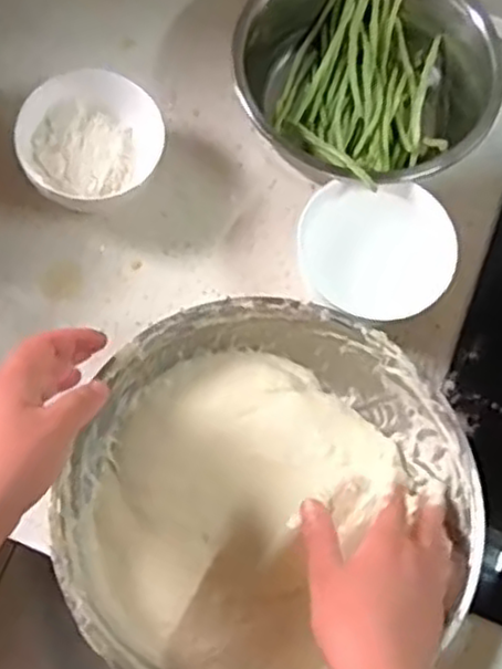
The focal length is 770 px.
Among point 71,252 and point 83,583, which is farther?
point 71,252

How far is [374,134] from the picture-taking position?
2.351 feet

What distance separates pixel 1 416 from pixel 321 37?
19.52 inches

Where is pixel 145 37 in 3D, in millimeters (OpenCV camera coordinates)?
(-106, -295, 766)

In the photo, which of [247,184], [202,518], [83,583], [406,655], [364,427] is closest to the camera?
[406,655]

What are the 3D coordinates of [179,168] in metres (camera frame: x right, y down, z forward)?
(-0.067, -0.153, 0.716)

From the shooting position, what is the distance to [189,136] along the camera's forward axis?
725 millimetres

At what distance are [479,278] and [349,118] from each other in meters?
0.188

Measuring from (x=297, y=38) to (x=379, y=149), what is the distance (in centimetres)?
14.3

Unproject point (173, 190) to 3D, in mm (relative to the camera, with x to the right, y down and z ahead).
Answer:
(-73, -132, 708)

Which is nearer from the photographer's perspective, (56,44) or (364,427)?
(364,427)

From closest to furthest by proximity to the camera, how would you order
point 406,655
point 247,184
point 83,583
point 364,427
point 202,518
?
point 406,655 < point 83,583 < point 202,518 < point 364,427 < point 247,184

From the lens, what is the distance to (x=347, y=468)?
0.614m

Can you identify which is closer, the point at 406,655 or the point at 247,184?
the point at 406,655

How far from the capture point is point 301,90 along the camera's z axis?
0.736 metres

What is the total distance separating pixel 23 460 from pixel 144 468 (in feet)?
0.566

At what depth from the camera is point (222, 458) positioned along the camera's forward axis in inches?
23.28

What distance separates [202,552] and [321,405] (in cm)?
15.2

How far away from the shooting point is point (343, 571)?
492 mm

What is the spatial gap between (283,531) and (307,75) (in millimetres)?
425

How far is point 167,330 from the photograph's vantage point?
0.588m

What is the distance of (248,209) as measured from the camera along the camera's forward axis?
71.3 cm

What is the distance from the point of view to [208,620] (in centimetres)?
56.3
